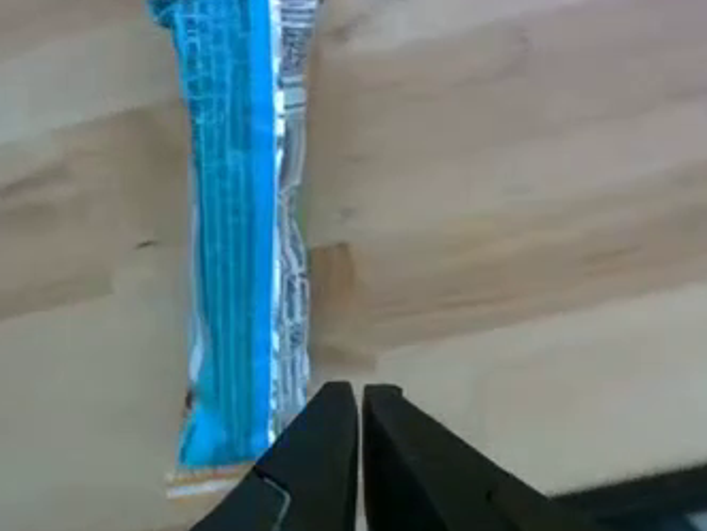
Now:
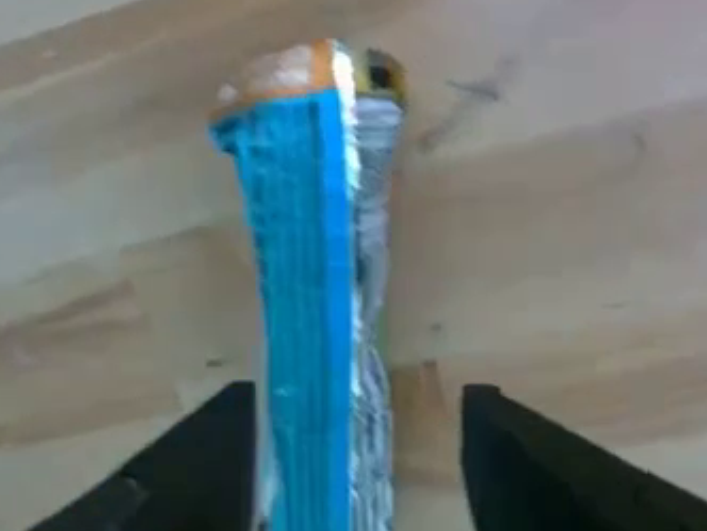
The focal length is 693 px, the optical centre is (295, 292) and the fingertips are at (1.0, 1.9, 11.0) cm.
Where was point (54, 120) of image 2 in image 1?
out of view
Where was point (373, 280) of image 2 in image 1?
[294, 155]
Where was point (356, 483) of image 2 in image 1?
[277, 349]
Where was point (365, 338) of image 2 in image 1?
[286, 202]
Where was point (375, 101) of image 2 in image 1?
out of view
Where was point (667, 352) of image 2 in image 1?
[551, 235]
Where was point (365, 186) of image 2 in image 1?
[288, 62]
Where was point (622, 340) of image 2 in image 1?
[513, 223]
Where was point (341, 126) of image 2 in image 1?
[267, 7]
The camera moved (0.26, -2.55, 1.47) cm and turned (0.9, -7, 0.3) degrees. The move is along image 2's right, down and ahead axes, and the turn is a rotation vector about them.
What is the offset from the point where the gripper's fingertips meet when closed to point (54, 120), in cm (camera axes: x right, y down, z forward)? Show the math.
Same point in image 1: out of view, so can't triangulate
Depth ~ 14.1 cm
Right of the camera = (x - centre x) * depth / focal length = (54 - 295) * 14.1 / 693 = -4.9 cm
Down from the camera = (y - centre y) * depth / focal length = (120 - 292) * 14.1 / 693 = -3.5 cm
From the fingertips = (right, down, depth) - fingertips = (-4.9, -3.5, 14.1) - (1.0, 1.9, 11.0) = (-5.9, -5.4, 3.1) cm
Between the fingers? no
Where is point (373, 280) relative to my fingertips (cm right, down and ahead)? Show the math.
Same point in image 1: (294, 155)
Lens distortion: small
Corrected for the turn = (294, 155) rotated by (-0.9, 7, -0.3) degrees = (378, 165)
Parallax in y = 165 - 280 = -115 px
Pixels from centre = 165 - 292 = -127 px
Depth = (focal length * move down - pixels from centre * move ahead) / parallax = (693 * (-2.55) - (-127) * 1.47) / (-115) = (-1767.15 - (-186.69)) / (-115) = -1580.46 / (-115) = 13.7 cm
Right of the camera = (x - centre x) * depth / focal length = (373 - 295) * 13.7 / 693 = 1.5 cm
Down from the camera = (y - centre y) * depth / focal length = (280 - 292) * 13.7 / 693 = -0.2 cm
From the fingertips = (right, down, depth) - fingertips = (1.5, -0.2, 13.7) - (1.0, 1.9, 11.0) = (0.5, -2.1, 2.7) cm
Between the fingers? no
